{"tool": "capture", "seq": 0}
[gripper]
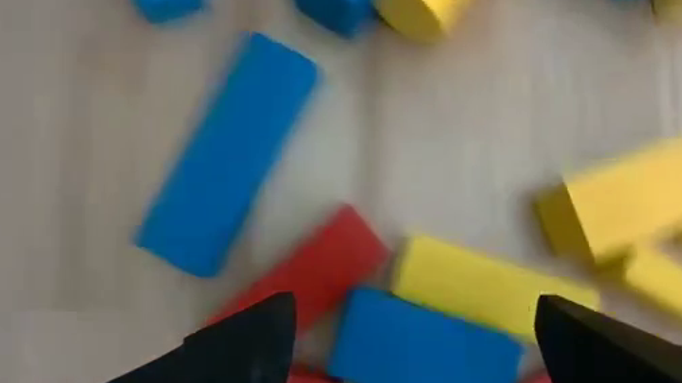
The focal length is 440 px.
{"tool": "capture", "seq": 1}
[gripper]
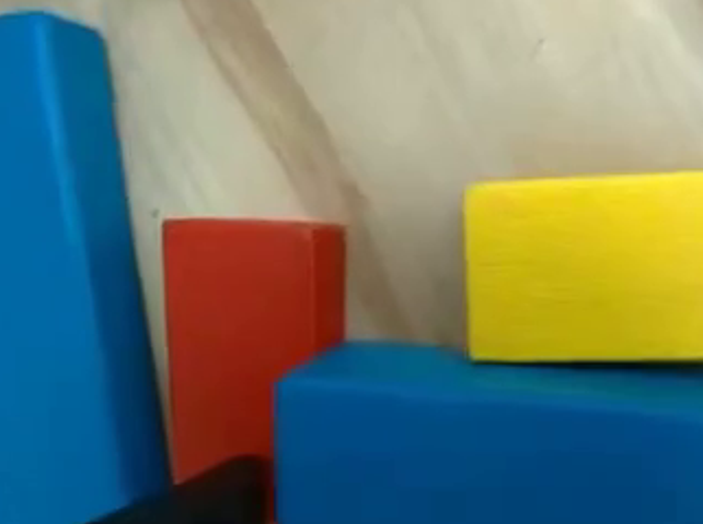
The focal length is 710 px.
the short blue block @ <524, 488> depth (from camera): 8.2 centimetres
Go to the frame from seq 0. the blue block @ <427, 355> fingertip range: 4.2 centimetres
